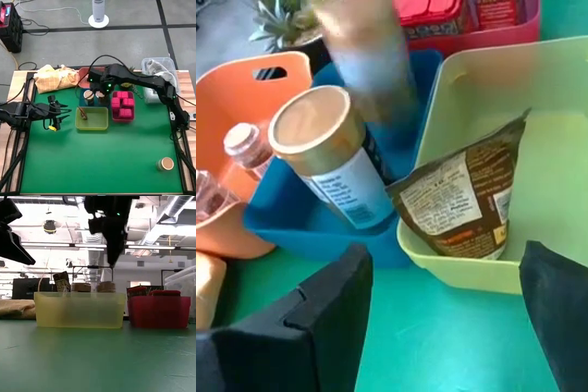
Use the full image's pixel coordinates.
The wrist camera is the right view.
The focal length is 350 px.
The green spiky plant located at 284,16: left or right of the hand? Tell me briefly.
Going by the photo, left.

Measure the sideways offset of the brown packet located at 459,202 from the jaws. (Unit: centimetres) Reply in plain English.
1.8 cm to the right to line up with the brown packet located at 459,202.

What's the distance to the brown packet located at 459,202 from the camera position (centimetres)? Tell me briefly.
22.0 cm from the camera.

